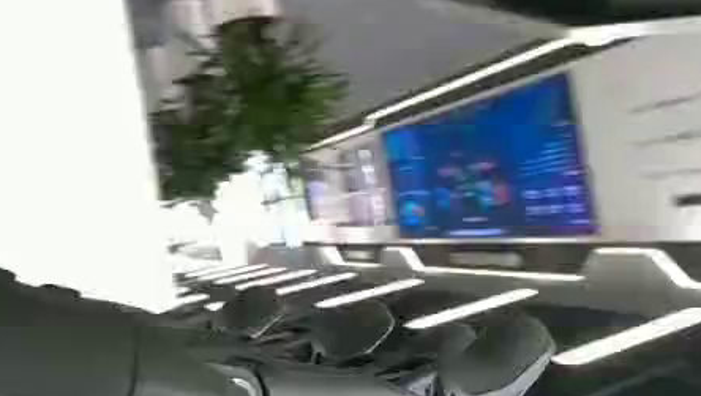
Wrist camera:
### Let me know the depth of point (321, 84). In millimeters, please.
Roughly 2827 millimeters

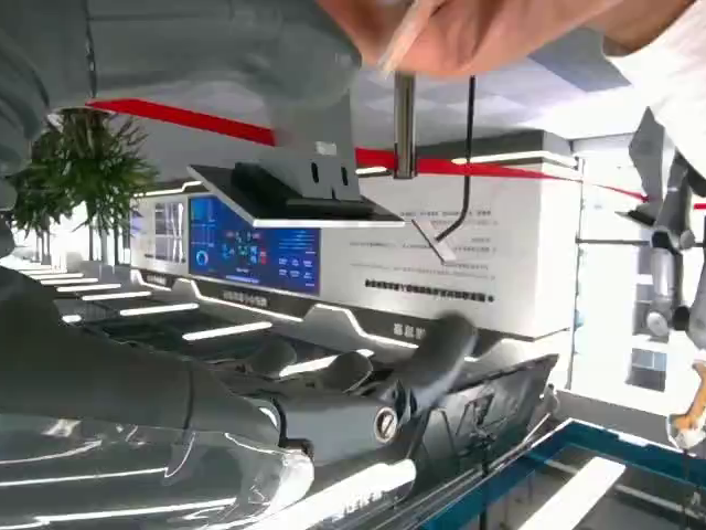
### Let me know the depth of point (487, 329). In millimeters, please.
Roughly 5492 millimeters

